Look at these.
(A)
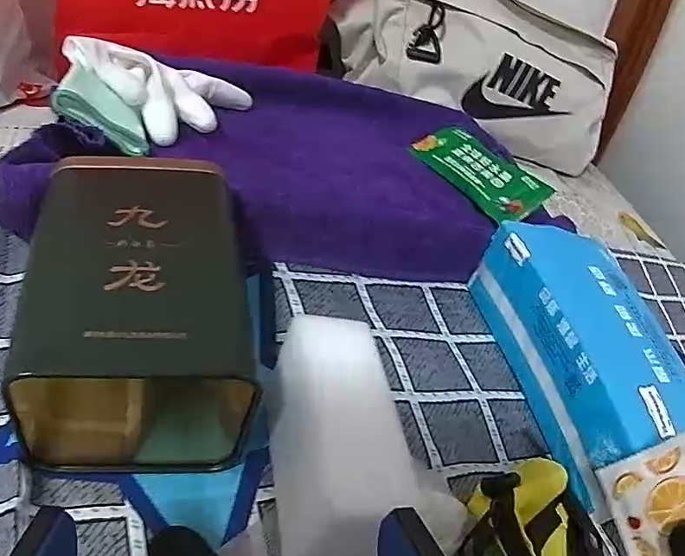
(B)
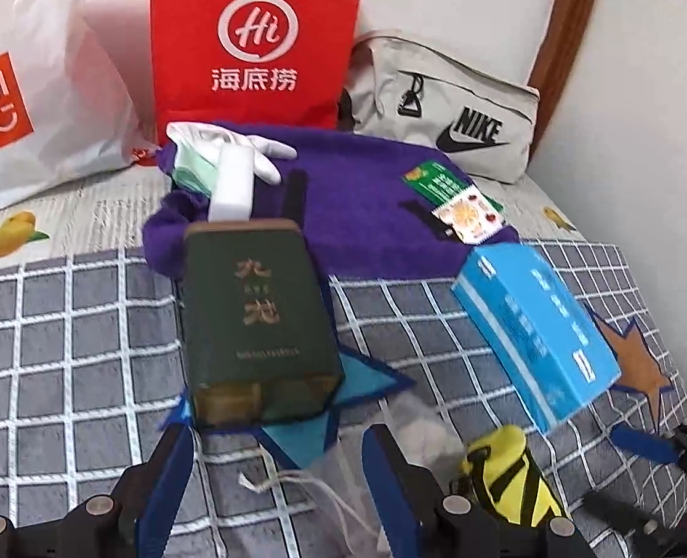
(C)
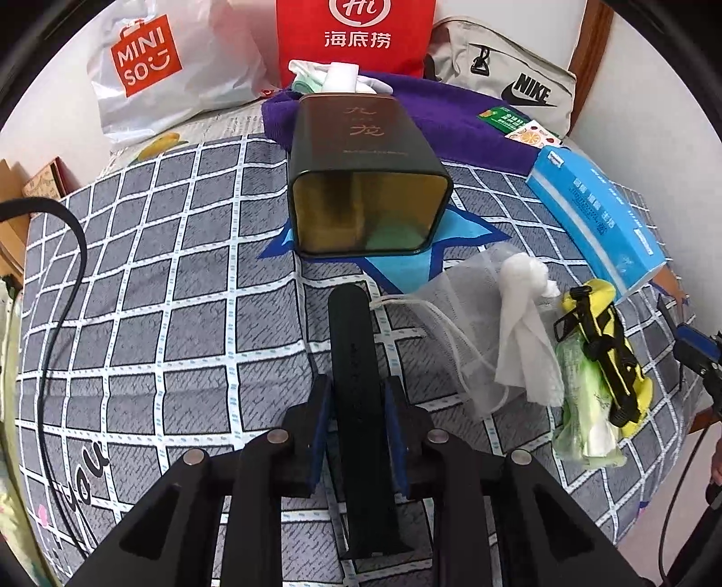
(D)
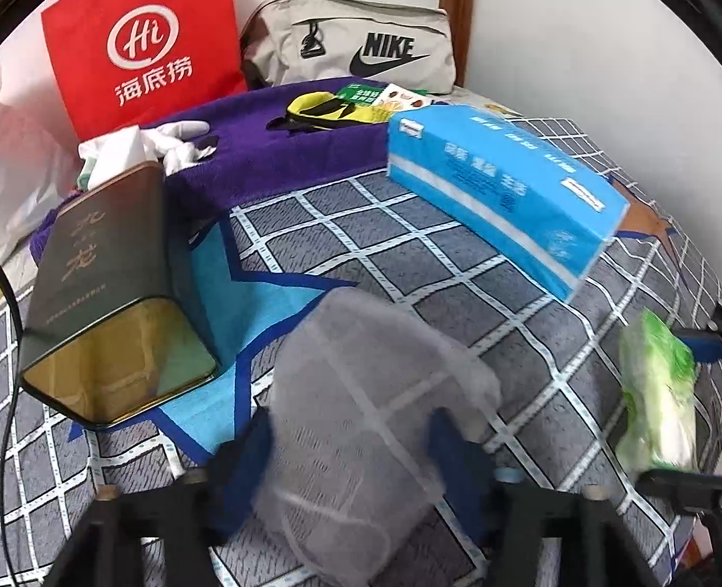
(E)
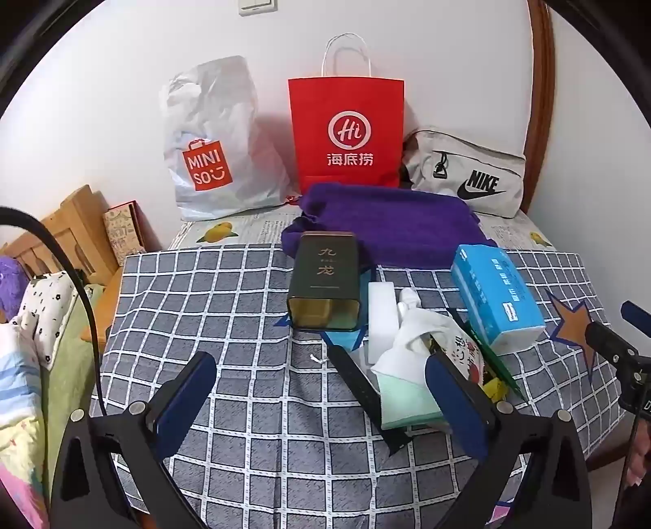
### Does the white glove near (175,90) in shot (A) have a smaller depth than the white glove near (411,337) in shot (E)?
No.

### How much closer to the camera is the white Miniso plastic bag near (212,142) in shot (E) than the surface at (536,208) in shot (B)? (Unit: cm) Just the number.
20.2

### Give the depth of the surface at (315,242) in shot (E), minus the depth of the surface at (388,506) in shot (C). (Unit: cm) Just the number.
23.9

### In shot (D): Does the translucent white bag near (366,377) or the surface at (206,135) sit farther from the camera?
surface at (206,135)

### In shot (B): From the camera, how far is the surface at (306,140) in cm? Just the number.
43.4

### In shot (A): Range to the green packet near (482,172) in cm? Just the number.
41.0

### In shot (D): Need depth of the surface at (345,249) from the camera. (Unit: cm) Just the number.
17.6

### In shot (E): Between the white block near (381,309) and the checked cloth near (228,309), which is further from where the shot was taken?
checked cloth

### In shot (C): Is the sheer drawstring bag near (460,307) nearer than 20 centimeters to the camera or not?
Yes.

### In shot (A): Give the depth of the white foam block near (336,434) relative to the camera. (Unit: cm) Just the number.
15.1

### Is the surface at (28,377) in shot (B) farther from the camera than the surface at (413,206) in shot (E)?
No.

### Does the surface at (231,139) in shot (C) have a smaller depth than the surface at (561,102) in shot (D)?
Yes.

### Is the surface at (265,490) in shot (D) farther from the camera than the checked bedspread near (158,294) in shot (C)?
No.

